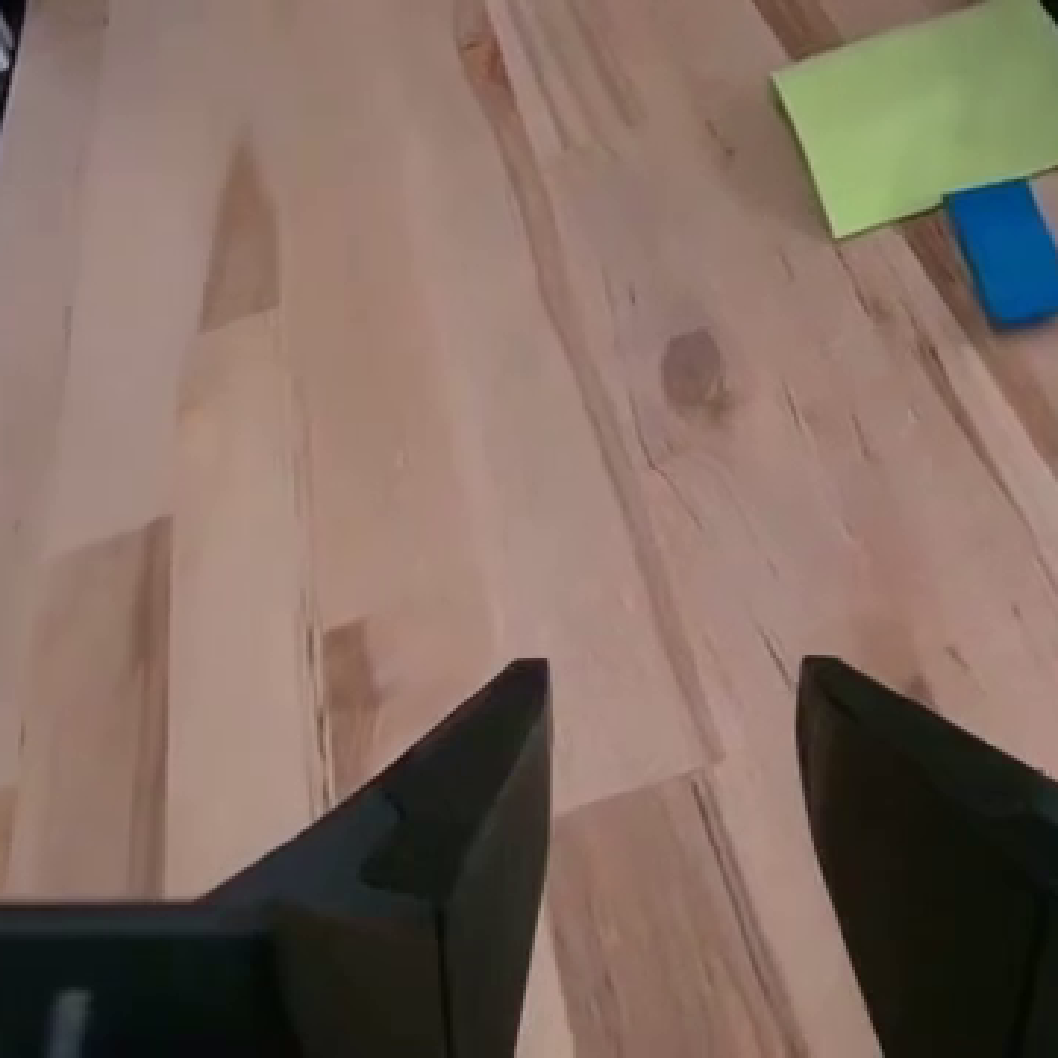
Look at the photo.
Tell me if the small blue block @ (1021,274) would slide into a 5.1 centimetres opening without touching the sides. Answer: Yes
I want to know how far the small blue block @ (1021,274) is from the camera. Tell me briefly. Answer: Roughly 23.0 centimetres from the viewpoint.
